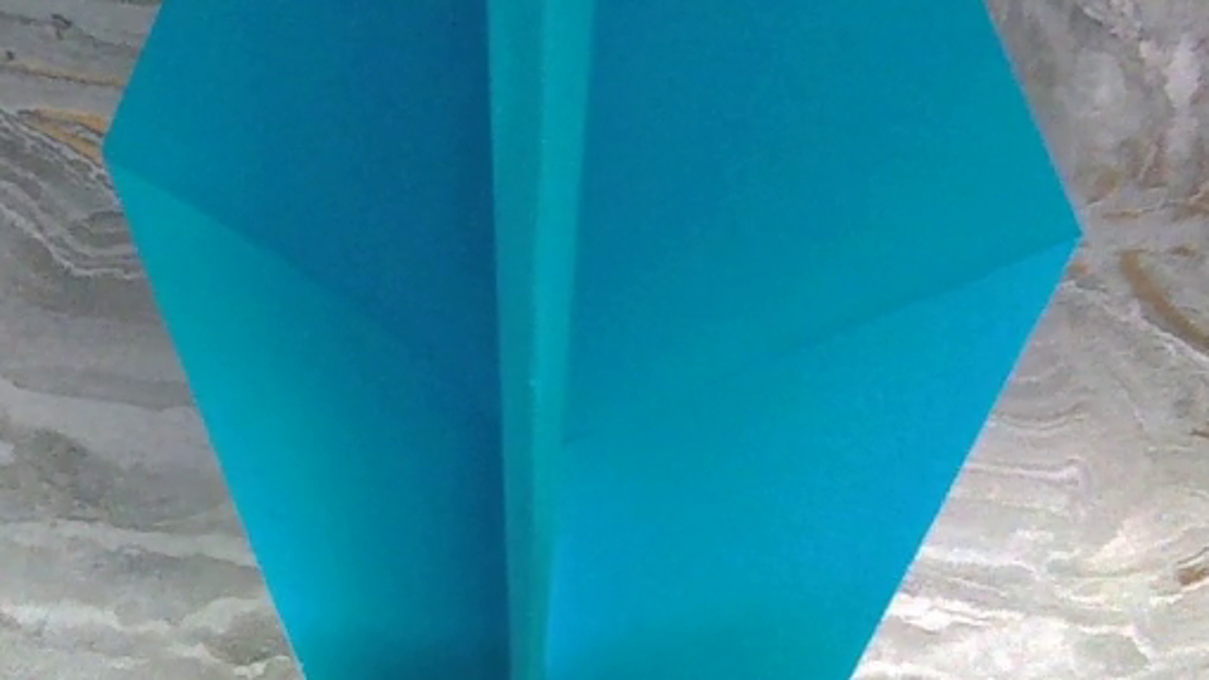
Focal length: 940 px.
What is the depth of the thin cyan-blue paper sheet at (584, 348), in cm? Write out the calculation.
True span: about 6.2 cm
Endpoints: (179, 348), (1020, 348)
Apparent span = 1020 - 179 = 841 px
Depth = focal length * true span / apparent span = 940 * 6.2 / 841 = 6.9 cm
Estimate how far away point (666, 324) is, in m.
0.068
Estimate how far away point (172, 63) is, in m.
0.067
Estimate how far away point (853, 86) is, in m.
0.064
